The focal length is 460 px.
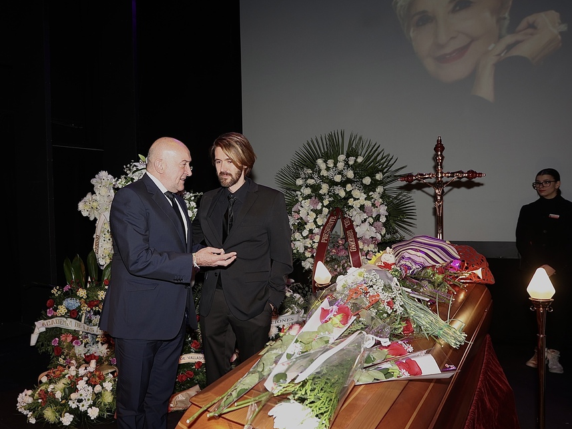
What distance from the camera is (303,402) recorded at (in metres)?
1.11

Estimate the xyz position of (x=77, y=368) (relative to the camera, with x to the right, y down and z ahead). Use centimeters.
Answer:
(-145, 106, 319)

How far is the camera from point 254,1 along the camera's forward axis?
5629mm

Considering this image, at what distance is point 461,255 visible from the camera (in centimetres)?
260

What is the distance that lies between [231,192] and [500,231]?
9.62ft

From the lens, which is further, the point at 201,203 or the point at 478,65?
the point at 478,65

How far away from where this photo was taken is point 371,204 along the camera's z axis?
13.2 ft

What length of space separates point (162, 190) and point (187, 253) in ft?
1.12

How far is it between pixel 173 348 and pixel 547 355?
10.2ft

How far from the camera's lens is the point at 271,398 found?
3.87ft

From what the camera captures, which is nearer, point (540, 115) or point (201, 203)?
point (201, 203)

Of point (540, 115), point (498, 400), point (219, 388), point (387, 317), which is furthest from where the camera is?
point (540, 115)

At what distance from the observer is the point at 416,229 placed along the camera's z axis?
15.4 ft

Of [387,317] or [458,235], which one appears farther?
[458,235]

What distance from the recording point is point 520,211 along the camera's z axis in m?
4.05

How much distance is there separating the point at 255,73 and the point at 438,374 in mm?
4903

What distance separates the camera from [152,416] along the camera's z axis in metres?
2.32

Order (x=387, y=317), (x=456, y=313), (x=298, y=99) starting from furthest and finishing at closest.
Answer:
(x=298, y=99) > (x=456, y=313) > (x=387, y=317)

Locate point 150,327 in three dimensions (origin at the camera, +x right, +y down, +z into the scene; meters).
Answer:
(-0.63, 0.52, 2.13)

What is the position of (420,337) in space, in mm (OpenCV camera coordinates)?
(456, 417, 1586)

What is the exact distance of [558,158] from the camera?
3988mm

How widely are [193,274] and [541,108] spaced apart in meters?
3.45

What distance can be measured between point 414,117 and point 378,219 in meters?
1.24
